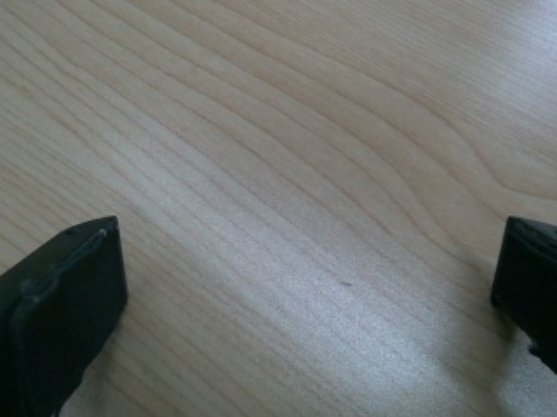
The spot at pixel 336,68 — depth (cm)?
~13.4 centimetres
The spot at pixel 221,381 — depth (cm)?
~9.0 centimetres
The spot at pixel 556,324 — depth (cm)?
~6.9 centimetres
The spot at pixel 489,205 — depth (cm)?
~11.0 centimetres
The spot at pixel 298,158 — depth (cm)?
~11.7 centimetres
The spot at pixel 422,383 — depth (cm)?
~9.0 centimetres
